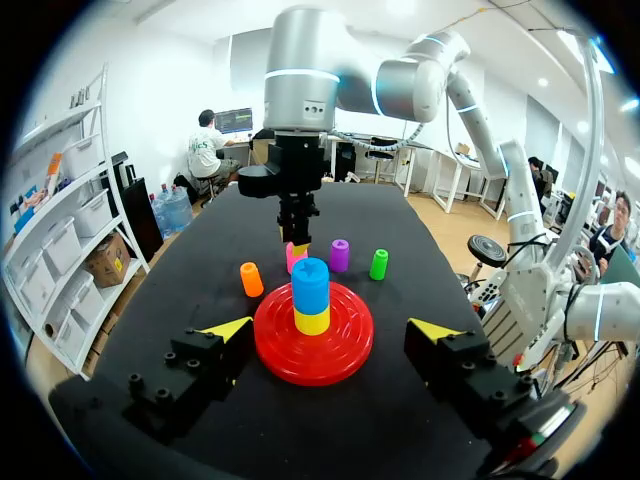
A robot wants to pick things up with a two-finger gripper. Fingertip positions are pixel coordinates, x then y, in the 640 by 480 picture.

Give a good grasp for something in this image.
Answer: [[366, 264], [391, 270]]

